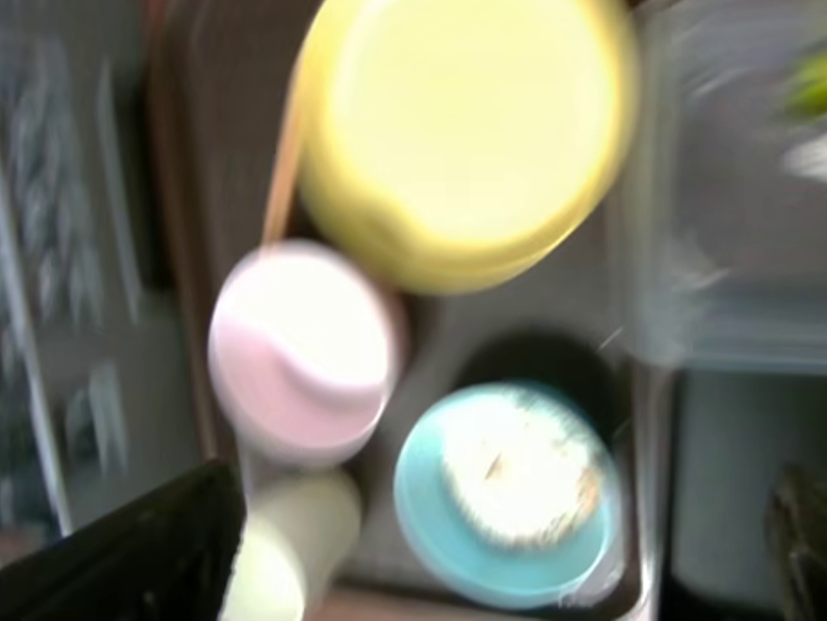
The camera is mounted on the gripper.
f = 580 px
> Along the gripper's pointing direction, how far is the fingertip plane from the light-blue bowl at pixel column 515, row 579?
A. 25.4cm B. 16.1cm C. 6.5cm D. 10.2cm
B. 16.1cm
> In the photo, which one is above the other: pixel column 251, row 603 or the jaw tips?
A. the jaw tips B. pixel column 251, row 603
A. the jaw tips
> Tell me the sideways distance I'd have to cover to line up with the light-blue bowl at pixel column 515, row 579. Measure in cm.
Right 0.9cm.
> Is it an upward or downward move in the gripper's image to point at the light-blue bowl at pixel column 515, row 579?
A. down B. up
A. down
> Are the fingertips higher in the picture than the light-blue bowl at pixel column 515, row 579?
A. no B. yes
B. yes
